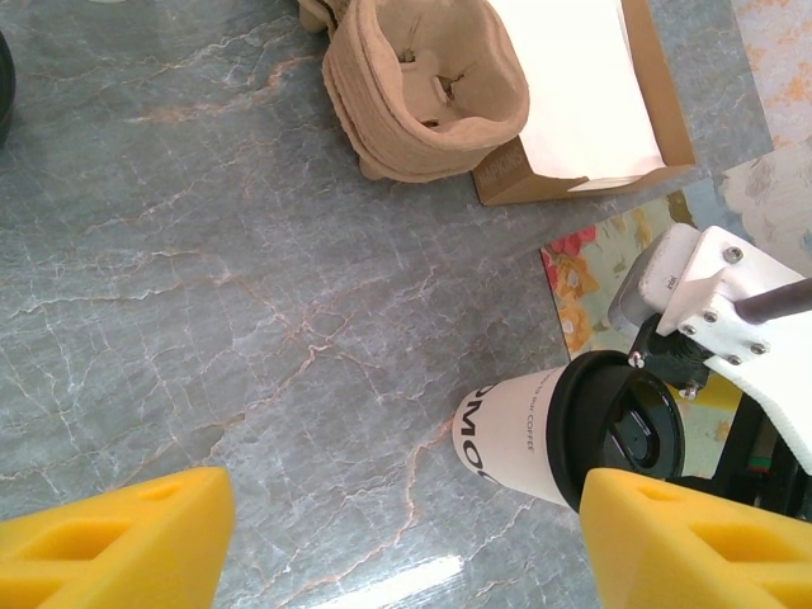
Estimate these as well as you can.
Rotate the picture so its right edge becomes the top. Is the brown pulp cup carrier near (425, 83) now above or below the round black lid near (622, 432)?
Below.
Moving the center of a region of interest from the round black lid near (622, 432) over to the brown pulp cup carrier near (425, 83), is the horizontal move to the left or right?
Left.
